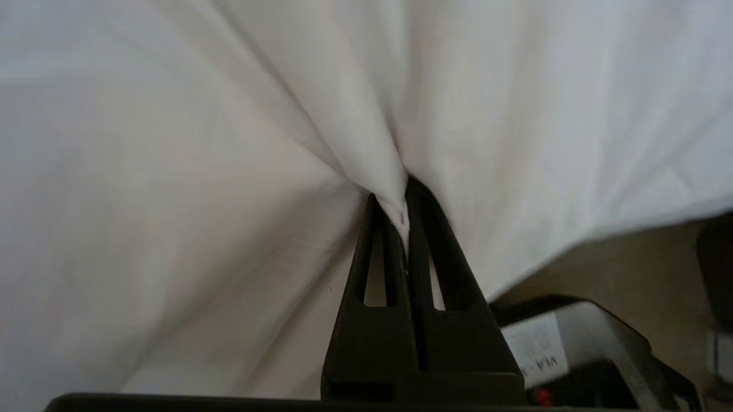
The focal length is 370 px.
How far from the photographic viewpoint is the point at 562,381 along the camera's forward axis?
0.594 meters
